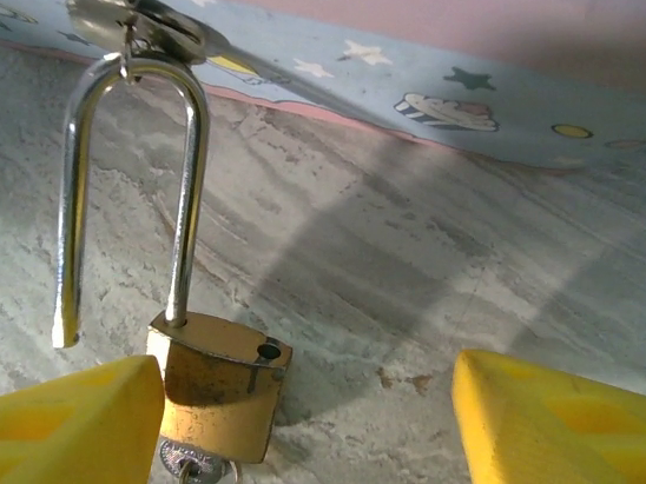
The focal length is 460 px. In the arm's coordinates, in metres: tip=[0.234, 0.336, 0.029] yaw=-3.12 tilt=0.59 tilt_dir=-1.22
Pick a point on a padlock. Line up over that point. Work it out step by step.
Padlock: pixel (217, 384)
Where the gripper would land: (319, 362)
Gap right in the picture ≈ -0.018 m
Gap up in the picture ≈ -0.002 m
Picture right, in the arm's axes = (cos(yaw), sin(yaw)) = (cos(-3.12), sin(-3.12)) = (-1.000, -0.022)
Picture up, in the arm's axes = (-sin(yaw), cos(yaw)) = (0.022, -1.000)
Move = gap right · picture right + gap up · picture up = -0.018 · (-1.000, -0.022) + (-0.002) · (0.022, -1.000) = (0.018, 0.002) m
Goal = tip + move = (0.234, 0.336) + (0.018, 0.002) = (0.252, 0.338) m
Distance to move = √(0.018² + 0.002²) = 0.018 m
Lined up before the move (within 0.02 m)? 0.018 < 0.02, so yes
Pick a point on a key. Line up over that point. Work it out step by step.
Key: pixel (191, 463)
Where the gripper would land: (319, 362)
Gap right in the picture ≈ -0.032 m
Gap up in the picture ≈ -0.024 m
Picture right, in the arm's axes = (cos(yaw), sin(yaw)) = (cos(-3.12), sin(-3.12)) = (-1.000, -0.022)
Picture up, in the arm's axes = (-sin(yaw), cos(yaw)) = (0.022, -1.000)
Move = gap right · picture right + gap up · picture up = -0.032 · (-1.000, -0.022) + (-0.024) · (0.022, -1.000) = (0.031, 0.025) m
Goal = tip + move = (0.234, 0.336) + (0.031, 0.025) = (0.265, 0.361) m
Distance to move = √(0.031² + 0.025²) = 0.040 m
Lined up before the move (within 0.02 m)? 0.040 ≥ 0.02, so no
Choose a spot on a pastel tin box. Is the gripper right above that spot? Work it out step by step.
Pastel tin box: pixel (421, 84)
Where the gripper would land: (319, 362)
Gap right in the picture ≈ 0.024 m
Gap up in the picture ≈ 0.048 m
Picture right, in the arm's axes = (cos(yaw), sin(yaw)) = (cos(-3.12), sin(-3.12)) = (-1.000, -0.022)
Picture up, in the arm's axes = (-sin(yaw), cos(yaw)) = (0.022, -1.000)
Move = gap right · picture right + gap up · picture up = 0.024 · (-1.000, -0.022) + 0.048 · (0.022, -1.000) = (-0.023, -0.049) m
Goal = tip + move = (0.234, 0.336) + (-0.023, -0.049) = (0.211, 0.287) m
Distance to move = √((-0.023)² + (-0.049)²) = 0.054 m
Lined up (within 0.02 m)? 0.054 ≥ 0.02, so no
